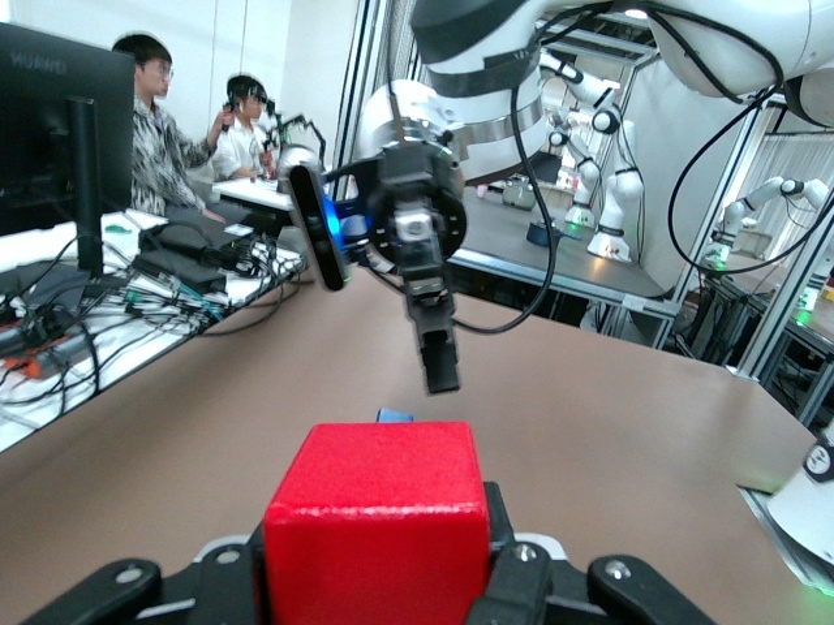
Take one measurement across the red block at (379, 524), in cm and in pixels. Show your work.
Physical size ≈ 4.8 cm
Edge pixels: (263, 524), (488, 524)
Size in the image = 488 - 263 = 225 px
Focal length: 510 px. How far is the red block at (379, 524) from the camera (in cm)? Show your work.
Distance = focal length · physical size / size in the image = 510 · 4.8 / 225 = 10.9 cm
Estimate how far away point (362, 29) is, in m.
1.210
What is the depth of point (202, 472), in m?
0.577
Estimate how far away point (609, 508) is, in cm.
68.2
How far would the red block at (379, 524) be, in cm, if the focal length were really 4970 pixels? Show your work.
Distance = focal length · physical size / size in the image = 4970 · 4.8 / 225 = 106.0 cm
